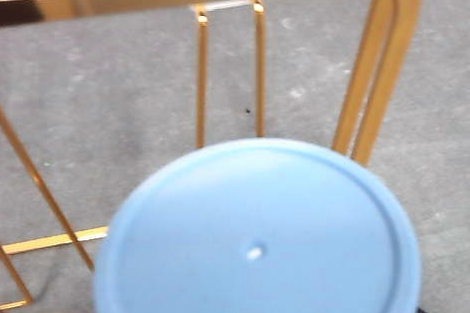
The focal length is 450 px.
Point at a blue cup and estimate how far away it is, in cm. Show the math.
Position in the image: (256, 280)
Endpoints: (95, 299), (417, 299)
Span in pixels = 417 − 95 = 322 px
True span ≈ 5.4 cm
Distance from the camera = focal length × true span / span in pixels = 450 × 5.4 / 322 = 7.5 cm
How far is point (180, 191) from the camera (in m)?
0.089
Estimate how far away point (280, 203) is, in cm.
8.7
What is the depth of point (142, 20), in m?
0.361
